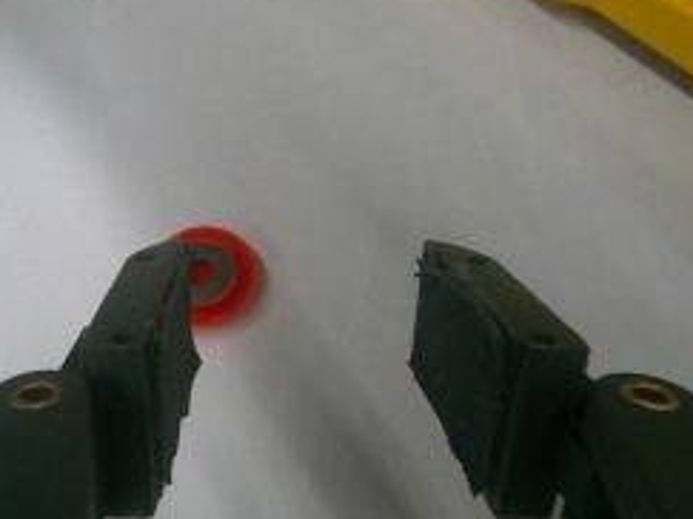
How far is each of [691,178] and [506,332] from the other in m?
0.138

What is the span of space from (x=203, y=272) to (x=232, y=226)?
19mm

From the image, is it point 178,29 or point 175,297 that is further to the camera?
point 178,29

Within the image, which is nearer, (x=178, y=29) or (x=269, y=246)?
(x=269, y=246)

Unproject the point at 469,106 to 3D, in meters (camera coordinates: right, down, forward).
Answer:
(0.036, -0.046, 0.195)

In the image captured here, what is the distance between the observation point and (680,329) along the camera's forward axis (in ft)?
0.540

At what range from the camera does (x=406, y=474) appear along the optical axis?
0.479 feet

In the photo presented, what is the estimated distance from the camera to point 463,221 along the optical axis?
0.583 feet

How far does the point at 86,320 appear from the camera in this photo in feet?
0.521

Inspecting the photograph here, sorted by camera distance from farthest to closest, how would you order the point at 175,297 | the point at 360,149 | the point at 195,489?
the point at 360,149 > the point at 195,489 > the point at 175,297

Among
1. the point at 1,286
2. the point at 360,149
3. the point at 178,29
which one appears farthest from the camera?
the point at 178,29

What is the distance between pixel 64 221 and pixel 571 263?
141 mm

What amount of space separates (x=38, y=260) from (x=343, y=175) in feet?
0.299

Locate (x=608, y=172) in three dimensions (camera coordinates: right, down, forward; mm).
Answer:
(72, -24, 185)

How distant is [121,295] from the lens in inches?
3.35

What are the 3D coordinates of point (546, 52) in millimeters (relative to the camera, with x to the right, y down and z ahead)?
(61, -64, 205)

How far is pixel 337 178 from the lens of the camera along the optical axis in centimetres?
18.2

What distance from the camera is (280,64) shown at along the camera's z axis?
0.662 feet

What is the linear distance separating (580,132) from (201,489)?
0.144 m

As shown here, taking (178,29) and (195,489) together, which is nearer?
(195,489)

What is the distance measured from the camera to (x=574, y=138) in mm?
190

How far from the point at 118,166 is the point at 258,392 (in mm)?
83

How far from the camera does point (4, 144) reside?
185 mm
